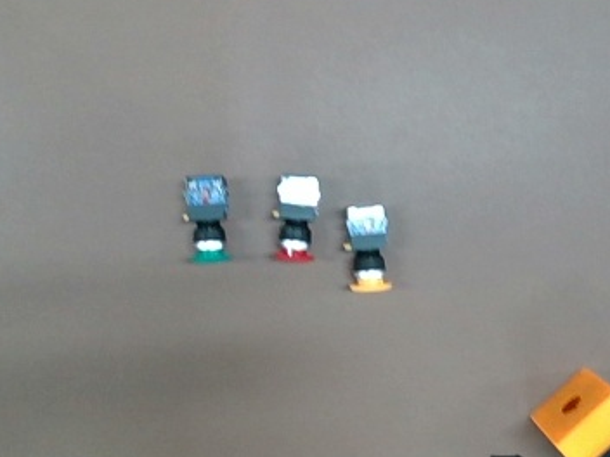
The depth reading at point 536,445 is 63.5 centimeters.
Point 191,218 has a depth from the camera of 61.9 centimeters.
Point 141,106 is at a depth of 62.4 centimeters.
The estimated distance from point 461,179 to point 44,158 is 38.8 centimeters.
